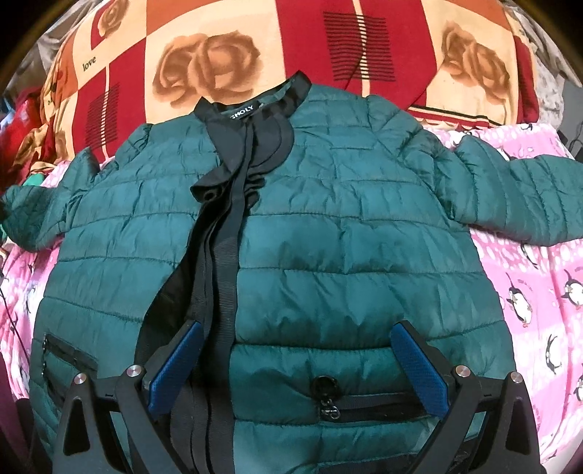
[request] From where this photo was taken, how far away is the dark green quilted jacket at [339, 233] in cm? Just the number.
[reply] 15.5
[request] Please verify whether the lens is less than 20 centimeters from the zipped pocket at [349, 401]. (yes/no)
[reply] yes
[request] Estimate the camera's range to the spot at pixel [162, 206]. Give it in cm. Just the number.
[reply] 17.5
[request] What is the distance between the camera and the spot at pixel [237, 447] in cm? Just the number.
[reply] 8.5
